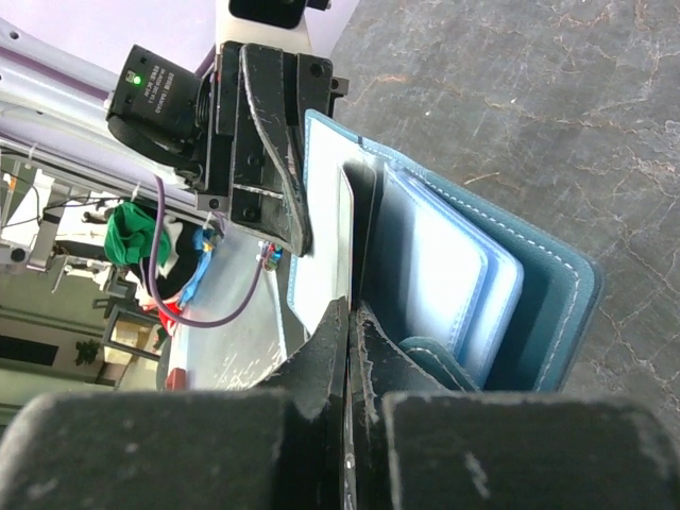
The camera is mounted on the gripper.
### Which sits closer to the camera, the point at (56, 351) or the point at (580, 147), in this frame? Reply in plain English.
The point at (580, 147).

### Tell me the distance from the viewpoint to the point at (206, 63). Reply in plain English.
About 76.6cm.

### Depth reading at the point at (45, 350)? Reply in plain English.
520.7cm, roughly.

